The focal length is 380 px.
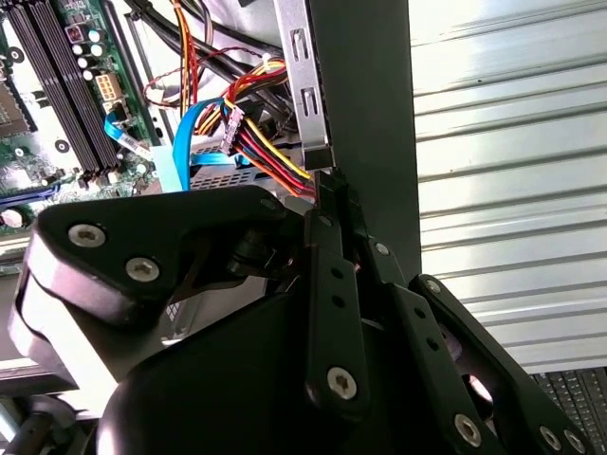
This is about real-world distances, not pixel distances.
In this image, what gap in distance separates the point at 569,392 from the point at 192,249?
2.165 feet

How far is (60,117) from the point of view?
1.010 feet

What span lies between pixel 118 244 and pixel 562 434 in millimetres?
102

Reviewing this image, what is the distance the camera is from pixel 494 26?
28.9cm

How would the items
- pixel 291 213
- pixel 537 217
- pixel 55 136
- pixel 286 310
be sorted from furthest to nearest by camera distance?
pixel 537 217 → pixel 55 136 → pixel 291 213 → pixel 286 310

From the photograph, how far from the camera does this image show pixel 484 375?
9.7cm

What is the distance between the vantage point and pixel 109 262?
6.9cm

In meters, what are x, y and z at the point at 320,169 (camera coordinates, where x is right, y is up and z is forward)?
(0.008, 0.026, 0.171)

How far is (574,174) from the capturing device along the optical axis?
0.349 meters

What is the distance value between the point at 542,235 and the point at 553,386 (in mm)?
303

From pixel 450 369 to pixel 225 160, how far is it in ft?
0.707

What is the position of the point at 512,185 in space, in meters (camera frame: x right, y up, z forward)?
(0.201, 0.039, 0.356)

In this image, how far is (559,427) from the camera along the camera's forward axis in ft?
0.271

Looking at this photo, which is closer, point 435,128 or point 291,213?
point 291,213

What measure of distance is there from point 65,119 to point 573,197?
467 millimetres

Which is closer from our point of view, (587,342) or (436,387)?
(436,387)

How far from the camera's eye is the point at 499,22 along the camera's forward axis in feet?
0.943

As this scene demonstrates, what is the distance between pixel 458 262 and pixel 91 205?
38.9cm

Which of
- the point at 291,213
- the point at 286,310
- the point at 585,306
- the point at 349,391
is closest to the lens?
the point at 349,391

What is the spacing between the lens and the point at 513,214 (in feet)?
1.218

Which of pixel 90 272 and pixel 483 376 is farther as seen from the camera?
pixel 483 376

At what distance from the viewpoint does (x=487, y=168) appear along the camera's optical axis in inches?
13.71

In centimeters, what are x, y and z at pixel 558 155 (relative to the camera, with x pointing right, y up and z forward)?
(23.4, 6.4, 34.0)
